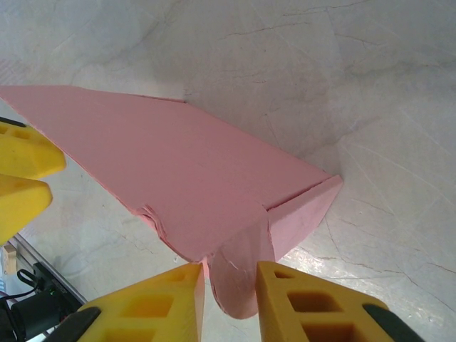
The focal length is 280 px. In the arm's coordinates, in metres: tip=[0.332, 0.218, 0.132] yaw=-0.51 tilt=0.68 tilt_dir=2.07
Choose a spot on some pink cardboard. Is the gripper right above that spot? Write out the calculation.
Pink cardboard: at (230, 201)
Spot straight below the gripper: (229, 277)
Gap right in the picture ≈ -0.007 m
Gap up in the picture ≈ 0.023 m
Picture right, in the arm's axes = (cos(yaw), sin(yaw)) = (cos(-0.51), sin(-0.51)) = (0.873, -0.488)
Picture up, in the arm's axes = (-sin(yaw), cos(yaw)) = (0.488, 0.873)
Move = gap right · picture right + gap up · picture up = -0.007 · (0.873, -0.488) + 0.023 · (0.488, 0.873) = (0.005, 0.023) m
New position = tip + move = (0.332, 0.218) + (0.005, 0.023) = (0.337, 0.241) m
Length of the move = √(0.005² + 0.023²) = 0.024 m
Lined up (within 0.02 m)? 0.024 ≥ 0.02, so no
